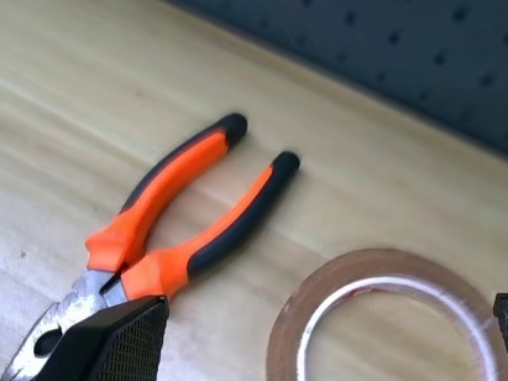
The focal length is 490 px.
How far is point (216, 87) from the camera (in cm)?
25.5
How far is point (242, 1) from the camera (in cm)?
25.3
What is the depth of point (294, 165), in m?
0.23
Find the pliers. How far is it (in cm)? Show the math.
Location: (122, 271)
Edge pixels: (106, 227), (173, 294)
Span in the image = √((173 - 106)² + (294 - 227)²) = 95 px
True span ≈ 4.1 cm
Distance = focal length · true span / span in the image = 490 · 4.1 / 95 = 21.1 cm
